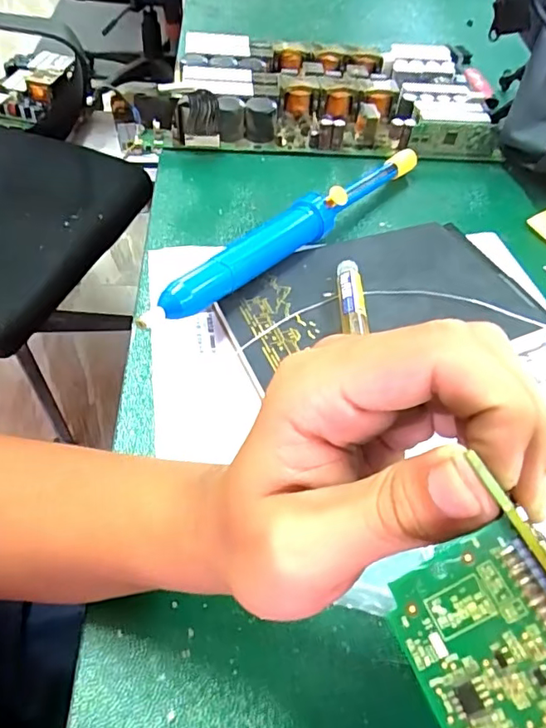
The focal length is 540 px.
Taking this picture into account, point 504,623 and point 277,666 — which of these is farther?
point 277,666

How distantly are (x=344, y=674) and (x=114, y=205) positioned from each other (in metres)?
0.891

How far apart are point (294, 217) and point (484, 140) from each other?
10.71 inches

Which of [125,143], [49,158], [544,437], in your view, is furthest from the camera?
[125,143]

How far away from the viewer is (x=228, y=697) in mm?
234

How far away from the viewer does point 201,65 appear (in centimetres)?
58.4

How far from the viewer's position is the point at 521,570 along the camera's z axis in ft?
0.344

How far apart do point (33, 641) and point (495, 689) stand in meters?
0.425

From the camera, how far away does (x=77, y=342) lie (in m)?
1.270

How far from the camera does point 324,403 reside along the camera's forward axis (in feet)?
0.461

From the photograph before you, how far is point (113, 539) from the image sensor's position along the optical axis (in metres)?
0.199

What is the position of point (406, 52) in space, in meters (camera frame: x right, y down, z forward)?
(0.157, -0.367, 0.639)

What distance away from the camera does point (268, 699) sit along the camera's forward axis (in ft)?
0.769

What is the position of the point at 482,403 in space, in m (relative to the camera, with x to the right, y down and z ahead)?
(0.049, 0.009, 0.127)

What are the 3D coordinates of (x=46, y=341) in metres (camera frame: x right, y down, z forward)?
(-0.521, -0.053, 1.251)

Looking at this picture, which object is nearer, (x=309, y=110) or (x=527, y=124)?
(x=527, y=124)

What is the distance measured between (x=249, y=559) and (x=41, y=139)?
1.181 metres

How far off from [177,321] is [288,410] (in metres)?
0.208

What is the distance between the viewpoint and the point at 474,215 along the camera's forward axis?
499 mm

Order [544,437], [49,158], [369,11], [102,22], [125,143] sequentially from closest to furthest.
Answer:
[544,437], [369,11], [49,158], [125,143], [102,22]

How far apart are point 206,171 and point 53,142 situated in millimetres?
755

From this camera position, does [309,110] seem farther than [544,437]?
Yes

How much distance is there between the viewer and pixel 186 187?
1.595 feet
